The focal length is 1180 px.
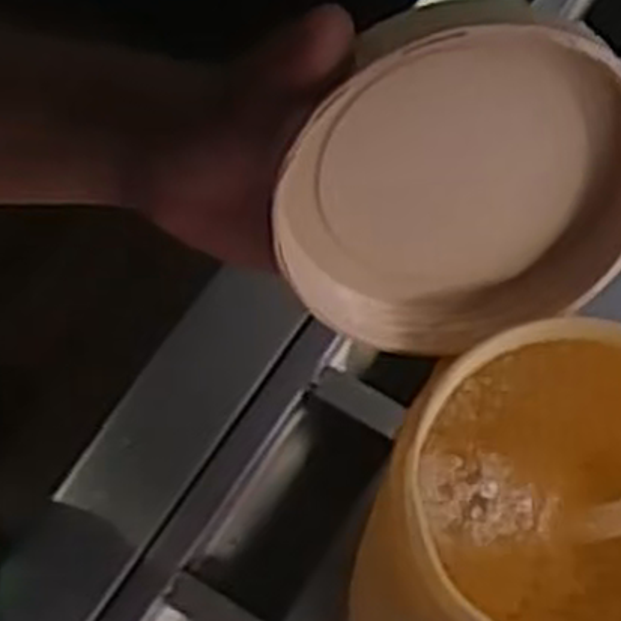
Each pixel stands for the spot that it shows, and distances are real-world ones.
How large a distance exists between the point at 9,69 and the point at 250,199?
0.332ft

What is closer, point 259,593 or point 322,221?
point 322,221

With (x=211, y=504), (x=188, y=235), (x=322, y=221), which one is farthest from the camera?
(x=211, y=504)

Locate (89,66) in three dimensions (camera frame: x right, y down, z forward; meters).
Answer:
(-0.078, -0.086, 0.422)

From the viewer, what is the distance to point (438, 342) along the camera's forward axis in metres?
0.415

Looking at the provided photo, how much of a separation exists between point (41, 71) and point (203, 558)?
491 millimetres

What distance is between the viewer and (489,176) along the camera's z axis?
0.385 m

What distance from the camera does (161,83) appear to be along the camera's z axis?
41.0 centimetres

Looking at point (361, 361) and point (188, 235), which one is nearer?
point (188, 235)

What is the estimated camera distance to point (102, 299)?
1.581 m

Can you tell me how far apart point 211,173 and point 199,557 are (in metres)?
0.483

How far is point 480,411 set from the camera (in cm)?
43.4

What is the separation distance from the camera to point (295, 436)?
2.920 feet

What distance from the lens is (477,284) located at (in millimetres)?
424

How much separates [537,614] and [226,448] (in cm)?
47.9

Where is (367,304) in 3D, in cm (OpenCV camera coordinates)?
(2.0, -0.2, 41.8)

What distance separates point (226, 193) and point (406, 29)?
0.101m

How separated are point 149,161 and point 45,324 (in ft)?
3.909

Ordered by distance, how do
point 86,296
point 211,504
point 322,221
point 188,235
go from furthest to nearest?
point 86,296 > point 211,504 > point 188,235 > point 322,221

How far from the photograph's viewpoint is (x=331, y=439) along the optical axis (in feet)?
3.022

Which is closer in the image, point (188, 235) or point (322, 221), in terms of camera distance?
point (322, 221)

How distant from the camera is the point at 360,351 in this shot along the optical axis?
0.891 m

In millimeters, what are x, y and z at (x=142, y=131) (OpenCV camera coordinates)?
(-59, -63, 421)
